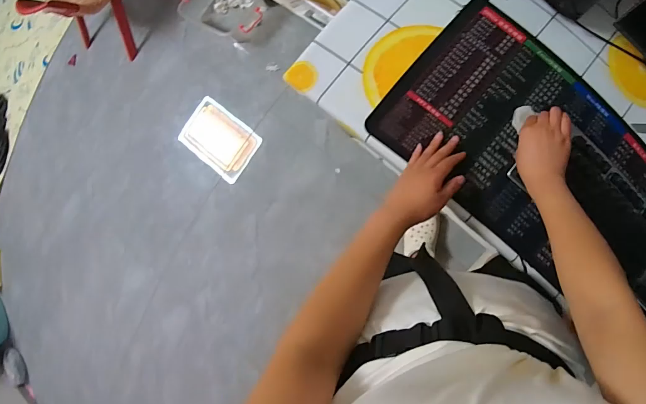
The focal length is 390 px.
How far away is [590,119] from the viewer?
483mm

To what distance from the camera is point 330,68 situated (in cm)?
58.0

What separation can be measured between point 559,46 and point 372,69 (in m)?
0.303

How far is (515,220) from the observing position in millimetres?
513

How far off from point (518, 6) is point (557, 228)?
0.400m

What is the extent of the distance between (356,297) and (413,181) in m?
0.188

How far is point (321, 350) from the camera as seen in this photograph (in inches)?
12.43

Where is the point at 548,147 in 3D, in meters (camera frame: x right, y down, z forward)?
(0.271, -0.077, 0.417)

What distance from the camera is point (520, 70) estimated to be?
511mm

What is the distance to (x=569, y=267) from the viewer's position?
11.96 inches

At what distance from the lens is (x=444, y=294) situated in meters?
0.362

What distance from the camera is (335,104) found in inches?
22.65

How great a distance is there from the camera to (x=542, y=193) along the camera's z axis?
0.397 metres

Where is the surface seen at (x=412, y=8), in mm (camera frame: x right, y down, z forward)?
(127, -318, 560)

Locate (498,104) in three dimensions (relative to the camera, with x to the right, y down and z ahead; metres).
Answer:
(0.249, -0.151, 0.518)

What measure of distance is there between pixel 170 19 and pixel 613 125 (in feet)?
5.715
